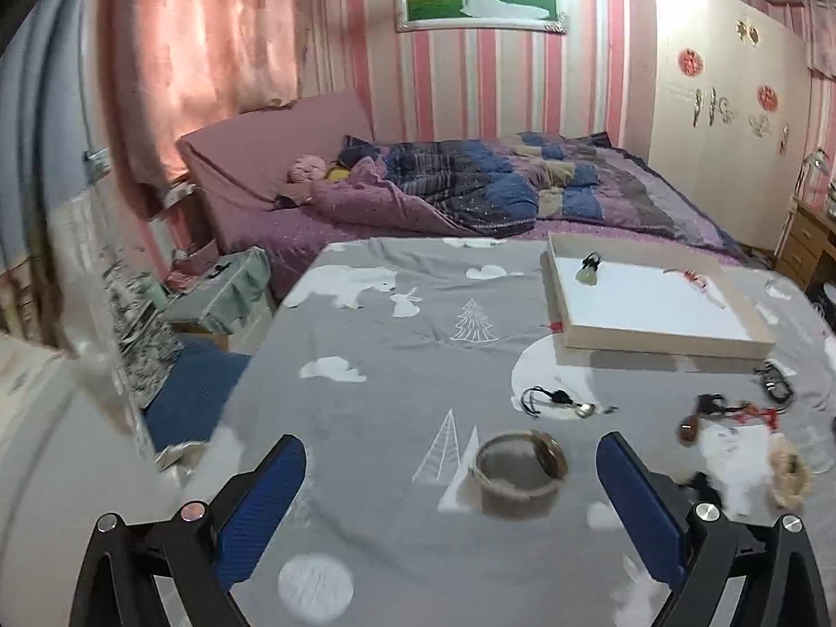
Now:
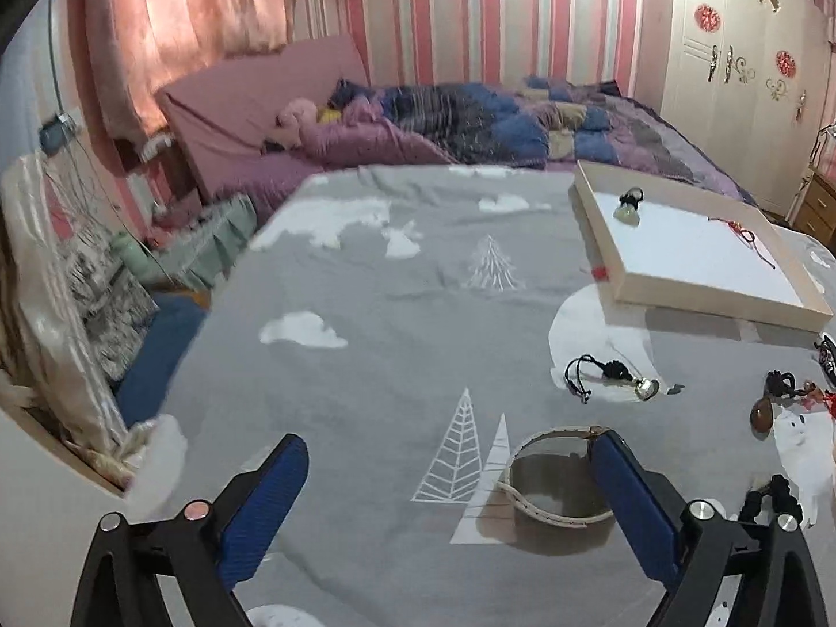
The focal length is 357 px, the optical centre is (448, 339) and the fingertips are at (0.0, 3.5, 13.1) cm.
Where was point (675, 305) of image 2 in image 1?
[618, 347]
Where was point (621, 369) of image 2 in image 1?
[564, 396]
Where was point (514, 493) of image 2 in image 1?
[481, 477]
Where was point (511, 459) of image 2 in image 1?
[479, 455]
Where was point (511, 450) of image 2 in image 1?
[480, 449]
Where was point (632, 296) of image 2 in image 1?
[580, 343]
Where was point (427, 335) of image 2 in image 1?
[424, 374]
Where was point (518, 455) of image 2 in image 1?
[484, 452]
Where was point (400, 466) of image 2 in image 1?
[404, 459]
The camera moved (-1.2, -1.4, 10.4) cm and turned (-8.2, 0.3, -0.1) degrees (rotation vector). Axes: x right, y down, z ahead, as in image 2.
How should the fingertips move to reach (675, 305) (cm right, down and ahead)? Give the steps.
Same point in image 1: (618, 347)
Lens distortion: too large to triangulate
Estimated depth ≈ 27.0 cm
Right of the camera ≈ 20.2 cm
Down from the camera ≈ -3.0 cm
From the fingertips = (right, down, depth) - fingertips = (20.2, -3.0, 27.0) - (0.0, 3.5, 13.1) = (20.2, -6.5, 13.9) cm
If I closed now, would that point be between the fingertips? no
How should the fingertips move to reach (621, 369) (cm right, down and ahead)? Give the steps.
Same point in image 1: (564, 396)
Lens distortion: too large to triangulate
Estimated depth ≈ 23.0 cm
Right of the camera ≈ 12.2 cm
Down from the camera ≈ 2.1 cm
From the fingertips = (right, down, depth) - fingertips = (12.2, 2.1, 23.0) - (0.0, 3.5, 13.1) = (12.2, -1.4, 9.9) cm
If I closed now, would that point be between the fingertips? no
